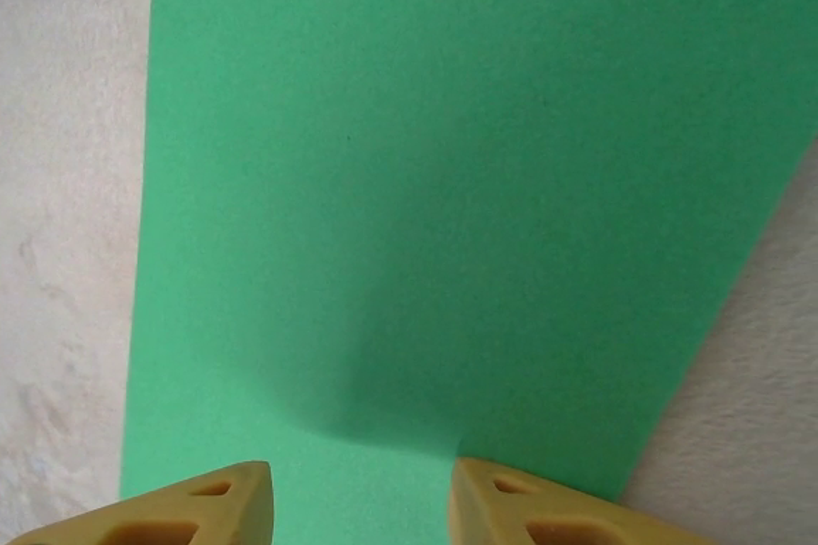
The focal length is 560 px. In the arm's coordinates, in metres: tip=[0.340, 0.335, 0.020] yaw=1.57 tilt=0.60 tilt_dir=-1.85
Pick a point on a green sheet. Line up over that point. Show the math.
Green sheet: pixel (464, 188)
Going straight down, the gripper lands at: (387, 463)
Offset right in the image: about 0.012 m
Offset up in the image: about 0.050 m
Image right, in the arm's axes = (cos(yaw), sin(yaw)) = (cos(1.57), sin(1.57)) = (0.001, 1.000)
Image up, in the arm's axes = (-sin(yaw), cos(yaw)) = (-1.000, 0.001)
Move = offset right * image right + offset up * image up = 0.012 * (0.001, 1.000) + 0.050 * (-1.000, 0.001) = (-0.050, 0.012) m
Target = tip + move = (0.340, 0.335) + (-0.050, 0.012) = (0.290, 0.347) m
Distance to move = sqrt((-0.050)^2 + 0.012^2) = 0.051 m
Lined up before moving (within 0.02 m)? 0.051 >= 0.02, so no
